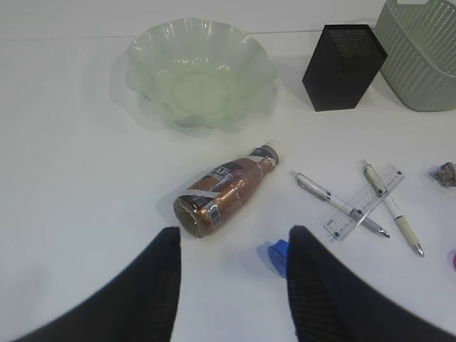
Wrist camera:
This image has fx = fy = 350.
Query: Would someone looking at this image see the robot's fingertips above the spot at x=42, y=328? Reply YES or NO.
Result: YES
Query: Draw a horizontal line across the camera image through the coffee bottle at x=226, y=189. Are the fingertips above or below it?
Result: below
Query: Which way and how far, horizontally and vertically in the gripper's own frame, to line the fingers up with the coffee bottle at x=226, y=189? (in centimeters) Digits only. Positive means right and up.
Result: -0.7, -10.1
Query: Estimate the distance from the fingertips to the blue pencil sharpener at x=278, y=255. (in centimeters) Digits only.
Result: 28.7
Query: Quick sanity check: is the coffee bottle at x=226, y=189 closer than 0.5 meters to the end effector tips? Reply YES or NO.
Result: YES
